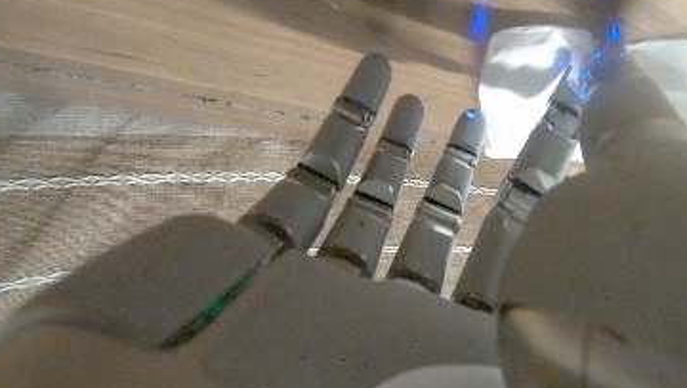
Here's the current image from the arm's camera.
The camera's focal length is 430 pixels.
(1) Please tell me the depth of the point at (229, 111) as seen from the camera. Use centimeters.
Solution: It's roughly 45.0 centimeters from the lens.
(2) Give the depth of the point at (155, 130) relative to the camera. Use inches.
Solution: The depth is 24.6 inches.
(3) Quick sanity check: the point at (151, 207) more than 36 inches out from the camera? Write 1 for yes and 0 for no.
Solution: 0
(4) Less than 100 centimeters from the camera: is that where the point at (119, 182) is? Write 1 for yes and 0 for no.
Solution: 1
